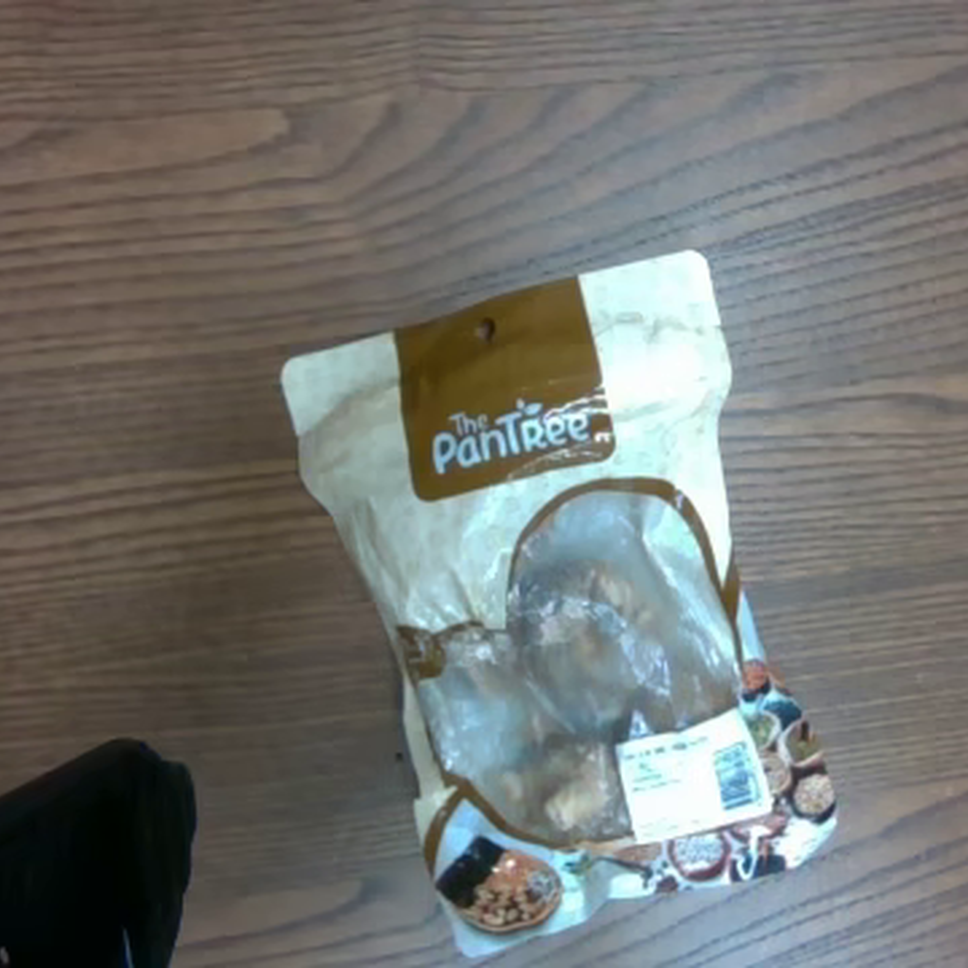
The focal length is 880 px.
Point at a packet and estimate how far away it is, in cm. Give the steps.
Location: (512, 466)
Edges: (485, 301), (651, 894)
Apparent size = √((651 - 485)² + (894 - 301)²) = 616 px
Real size ≈ 21.8 cm
Depth = focal length × real size / apparent size = 880 × 21.8 / 616 = 31.1 cm
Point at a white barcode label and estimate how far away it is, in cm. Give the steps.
Location: (695, 789)
Edges: (627, 799), (758, 759)
Apparent size = √((758 - 627)² + (799 - 759)²) = 137 px
Real size ≈ 4.8 cm
Depth = focal length × real size / apparent size = 880 × 4.8 / 137 = 30.8 cm
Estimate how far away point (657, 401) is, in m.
0.295
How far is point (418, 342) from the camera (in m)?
0.308
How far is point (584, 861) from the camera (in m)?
0.308
